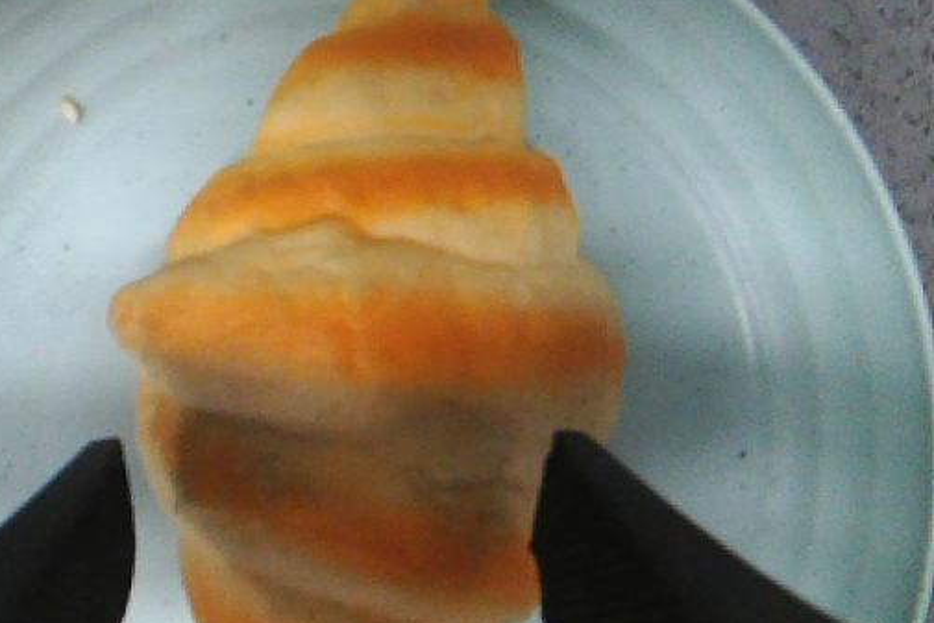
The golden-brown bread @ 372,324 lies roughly 2.4 centimetres from the fingertips.
